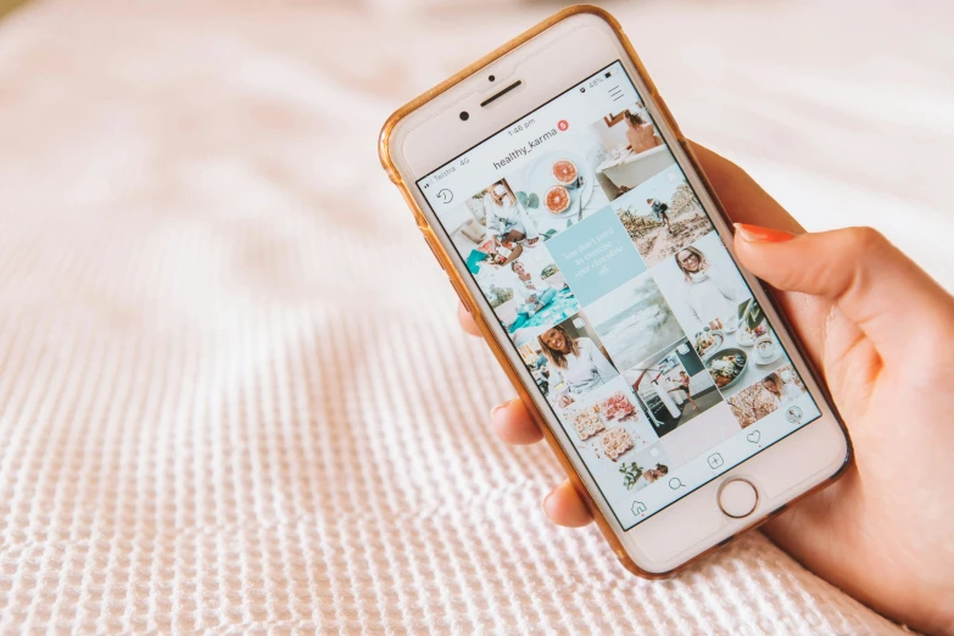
Operator: Sanity check: how long is the smartphone at (613, 289) really?
Robot: approx. 5.5 in
Operator: Estimate how far from the lens the smartphone at (613, 289) is.
Robot: approx. 11.2 in
